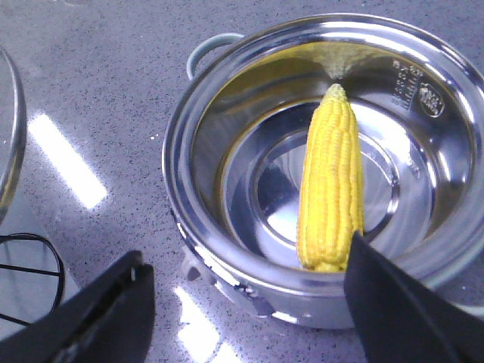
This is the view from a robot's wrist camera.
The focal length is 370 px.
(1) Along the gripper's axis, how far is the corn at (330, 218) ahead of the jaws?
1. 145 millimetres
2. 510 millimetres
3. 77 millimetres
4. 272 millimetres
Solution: 1
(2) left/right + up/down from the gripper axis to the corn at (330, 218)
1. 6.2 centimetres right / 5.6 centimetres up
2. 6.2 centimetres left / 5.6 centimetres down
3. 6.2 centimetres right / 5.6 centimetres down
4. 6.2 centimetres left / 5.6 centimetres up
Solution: 3
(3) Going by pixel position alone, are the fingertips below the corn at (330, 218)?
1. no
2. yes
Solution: 2
